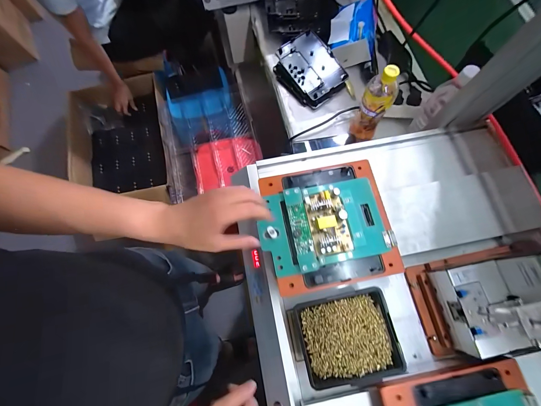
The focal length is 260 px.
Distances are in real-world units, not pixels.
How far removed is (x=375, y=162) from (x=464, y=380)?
1.215ft

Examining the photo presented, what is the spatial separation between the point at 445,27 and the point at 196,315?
55.33 inches

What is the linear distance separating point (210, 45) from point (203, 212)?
109.2 centimetres

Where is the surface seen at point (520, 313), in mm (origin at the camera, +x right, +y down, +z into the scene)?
(280, 124, 294)

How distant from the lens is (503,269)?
38.6 centimetres

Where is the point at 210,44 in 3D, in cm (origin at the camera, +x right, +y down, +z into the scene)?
(-26.8, -70.2, 116.7)

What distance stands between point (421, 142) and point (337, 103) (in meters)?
0.293

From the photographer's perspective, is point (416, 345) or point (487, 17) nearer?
point (416, 345)

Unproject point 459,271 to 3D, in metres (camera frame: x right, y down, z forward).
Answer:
(0.284, 0.103, 0.395)

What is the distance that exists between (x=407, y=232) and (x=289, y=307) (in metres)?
0.245

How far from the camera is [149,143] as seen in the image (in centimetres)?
133.4

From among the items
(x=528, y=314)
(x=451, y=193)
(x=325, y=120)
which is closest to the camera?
(x=528, y=314)

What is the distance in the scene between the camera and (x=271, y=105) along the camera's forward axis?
1.207 metres

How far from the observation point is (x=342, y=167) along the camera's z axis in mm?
465

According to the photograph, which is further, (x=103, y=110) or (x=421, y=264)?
(x=103, y=110)

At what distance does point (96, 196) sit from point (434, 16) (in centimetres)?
136.4

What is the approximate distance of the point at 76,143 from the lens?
1.320 m

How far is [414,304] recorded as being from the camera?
462 mm

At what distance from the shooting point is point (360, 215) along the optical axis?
0.432m

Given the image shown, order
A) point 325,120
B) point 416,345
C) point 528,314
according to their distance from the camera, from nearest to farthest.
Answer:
1. point 528,314
2. point 416,345
3. point 325,120

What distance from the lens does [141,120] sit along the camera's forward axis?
1.303 meters

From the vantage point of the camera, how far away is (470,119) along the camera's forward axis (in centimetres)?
54.1

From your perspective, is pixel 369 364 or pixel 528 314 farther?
pixel 369 364
